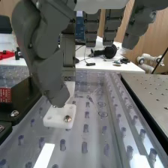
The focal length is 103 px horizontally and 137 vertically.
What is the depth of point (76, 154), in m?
0.10
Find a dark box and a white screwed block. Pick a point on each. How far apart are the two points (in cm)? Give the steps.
Dark box: at (23, 94), depth ≈ 18.7 cm
White screwed block: at (57, 119), depth ≈ 13.5 cm
Difference across the image ≈ 8.0 cm
Depth difference = 18.7 − 13.5 = 5.2 cm
Distance = √(difference across the image² + depth difference²) = √(8.0² + 5.2²) = 9.5 cm
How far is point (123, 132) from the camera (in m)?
0.13
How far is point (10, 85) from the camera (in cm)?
23.8
